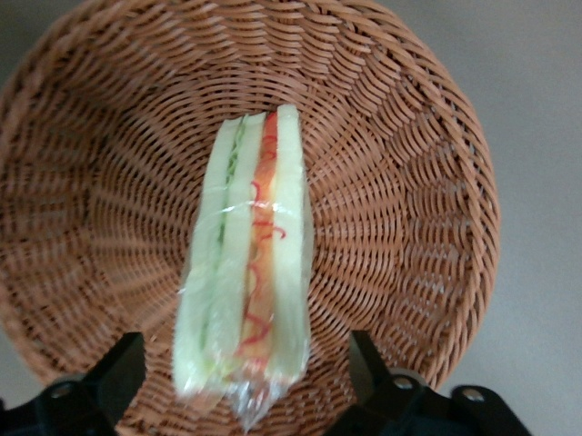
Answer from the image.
From the viewpoint of this photo, the basket at (400, 181) is 22.9 cm away.
From the viewpoint of this photo, the surface at (558, 290) is 25.8 cm away.
From the viewpoint of this photo, the surface at (557, 157) is 24.1 cm away.
From the viewpoint of this photo, the surface at (182, 212) is 23.8 cm away.
From the viewpoint of this photo, the surface at (281, 349) is 13.4 cm away.
From the viewpoint of this photo, the surface at (112, 329) is 24.2 cm away.
The estimated distance from the surface at (215, 314) to the basket at (400, 181) is 15.0 cm.
